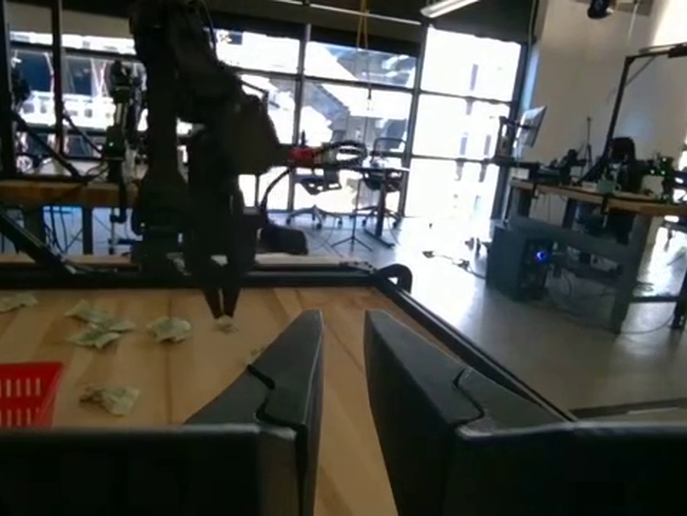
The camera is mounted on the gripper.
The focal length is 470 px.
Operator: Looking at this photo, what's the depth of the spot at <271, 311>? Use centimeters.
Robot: 66.3
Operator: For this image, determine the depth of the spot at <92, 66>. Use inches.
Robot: 135.1
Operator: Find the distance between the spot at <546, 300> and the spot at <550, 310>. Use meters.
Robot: 0.209
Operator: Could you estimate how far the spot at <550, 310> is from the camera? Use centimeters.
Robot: 345.6
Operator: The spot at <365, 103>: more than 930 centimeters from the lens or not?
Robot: No
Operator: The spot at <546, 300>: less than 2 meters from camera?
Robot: No
